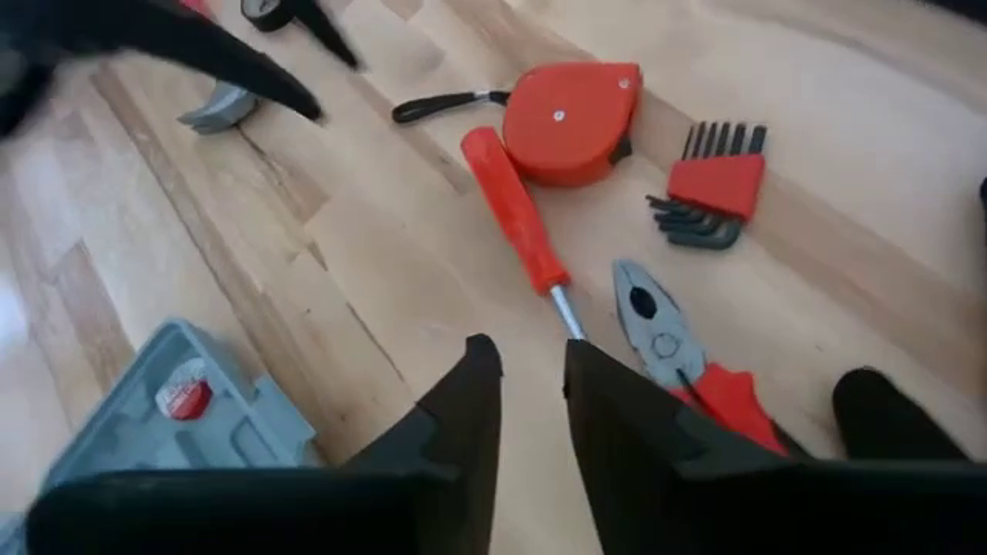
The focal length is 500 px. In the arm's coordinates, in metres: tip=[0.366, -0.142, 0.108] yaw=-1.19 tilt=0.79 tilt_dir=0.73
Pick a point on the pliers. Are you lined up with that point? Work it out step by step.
Pliers: pixel (711, 387)
Where the gripper would land if it went straight down: (602, 417)
Offset right in the picture ≈ 0.042 m
Offset up in the picture ≈ 0.007 m
Picture right, in the arm's axes = (cos(yaw), sin(yaw)) = (cos(-1.19), sin(-1.19)) = (0.372, -0.928)
Picture up, in the arm's axes = (-sin(yaw), cos(yaw)) = (0.928, 0.372)
Move = offset right × picture right + offset up × picture up = 0.042 × (0.372, -0.928) + 0.007 × (0.928, 0.372) = (0.022, -0.036) m
Target = tip + move = (0.366, -0.142) + (0.022, -0.036) = (0.388, -0.178) m
Distance to move = √(0.022² + (-0.036)²) = 0.042 m
Lined up (within 0.02 m)? 0.042 ≥ 0.02, so no
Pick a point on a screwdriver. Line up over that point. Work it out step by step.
Screwdriver: pixel (509, 199)
Where the gripper would land if it went straight down: (602, 417)
Offset right in the picture ≈ -0.032 m
Offset up in the picture ≈ 0.097 m
Picture right, in the arm's axes = (cos(yaw), sin(yaw)) = (cos(-1.19), sin(-1.19)) = (0.372, -0.928)
Picture up, in the arm's axes = (-sin(yaw), cos(yaw)) = (0.928, 0.372)
Move = offset right × picture right + offset up × picture up = -0.032 × (0.372, -0.928) + 0.097 × (0.928, 0.372) = (0.078, 0.066) m
Target = tip + move = (0.366, -0.142) + (0.078, 0.066) = (0.444, -0.076) m
Distance to move = √(0.078² + 0.066²) = 0.102 m
Lined up before moving (within 0.02 m)? 0.102 ≥ 0.02, so no
